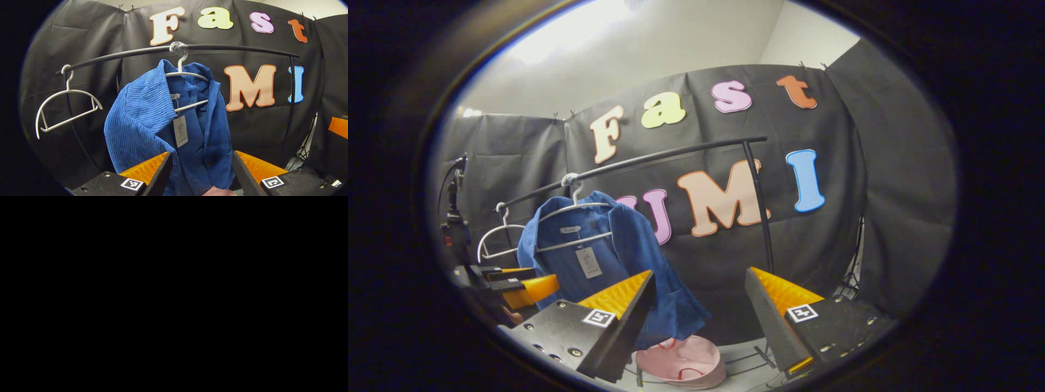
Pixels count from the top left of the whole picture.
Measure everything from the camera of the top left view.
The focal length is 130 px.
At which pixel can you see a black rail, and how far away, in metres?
[224, 47], 0.295 metres

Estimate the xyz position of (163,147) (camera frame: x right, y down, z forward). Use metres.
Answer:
(-0.017, 0.070, 0.147)

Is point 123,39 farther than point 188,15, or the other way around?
point 123,39

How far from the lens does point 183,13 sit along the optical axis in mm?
685

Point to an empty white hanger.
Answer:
(66,105)

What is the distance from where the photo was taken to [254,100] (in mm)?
614

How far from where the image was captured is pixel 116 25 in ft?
2.389

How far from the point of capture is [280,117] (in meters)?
0.566

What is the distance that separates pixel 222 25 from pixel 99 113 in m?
0.986

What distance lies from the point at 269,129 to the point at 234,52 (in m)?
0.614

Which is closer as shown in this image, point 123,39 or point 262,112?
point 262,112

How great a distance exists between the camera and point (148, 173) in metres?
0.094

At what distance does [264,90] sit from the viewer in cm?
59.2

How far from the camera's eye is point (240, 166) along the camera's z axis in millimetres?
93

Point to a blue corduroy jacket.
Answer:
[154,127]

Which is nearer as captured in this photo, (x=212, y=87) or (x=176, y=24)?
(x=212, y=87)

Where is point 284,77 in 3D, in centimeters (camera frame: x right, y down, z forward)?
(70.6, -15.9, 54.8)

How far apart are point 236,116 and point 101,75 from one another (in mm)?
874

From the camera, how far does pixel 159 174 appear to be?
9.6 cm

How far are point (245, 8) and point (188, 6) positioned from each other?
43.1cm
